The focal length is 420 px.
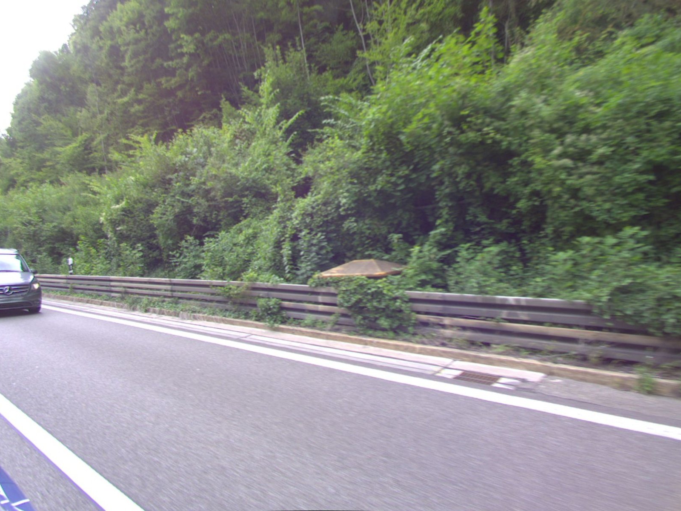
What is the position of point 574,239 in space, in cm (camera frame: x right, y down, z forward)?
(383, -25, 715)

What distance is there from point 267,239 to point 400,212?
313cm

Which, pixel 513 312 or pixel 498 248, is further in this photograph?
pixel 498 248

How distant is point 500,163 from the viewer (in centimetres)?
756

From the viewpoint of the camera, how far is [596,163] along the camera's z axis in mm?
6439

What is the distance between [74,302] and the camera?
49.5ft

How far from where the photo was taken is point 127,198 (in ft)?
51.2

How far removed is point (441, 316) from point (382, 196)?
10.7 ft

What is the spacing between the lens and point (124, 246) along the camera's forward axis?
16323mm

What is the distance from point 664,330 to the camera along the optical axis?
4847 millimetres

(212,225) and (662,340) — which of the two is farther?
(212,225)

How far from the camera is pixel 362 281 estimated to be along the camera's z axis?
733 centimetres

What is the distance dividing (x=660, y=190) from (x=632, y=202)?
0.40m

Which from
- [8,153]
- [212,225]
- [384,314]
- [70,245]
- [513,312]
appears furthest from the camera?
[8,153]

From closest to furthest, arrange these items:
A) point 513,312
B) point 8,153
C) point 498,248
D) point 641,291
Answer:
1. point 641,291
2. point 513,312
3. point 498,248
4. point 8,153

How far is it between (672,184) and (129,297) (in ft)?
43.6

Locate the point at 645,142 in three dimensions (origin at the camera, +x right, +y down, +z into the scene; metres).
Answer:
(4.18, -1.51, 6.01)

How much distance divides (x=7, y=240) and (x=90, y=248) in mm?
8743

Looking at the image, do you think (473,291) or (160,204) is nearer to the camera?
(473,291)

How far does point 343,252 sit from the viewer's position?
31.1 ft

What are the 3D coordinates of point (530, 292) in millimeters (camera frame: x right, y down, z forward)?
(2756, 519, 6291)

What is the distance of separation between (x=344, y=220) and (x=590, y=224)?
483 centimetres

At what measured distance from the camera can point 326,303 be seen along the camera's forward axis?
806cm
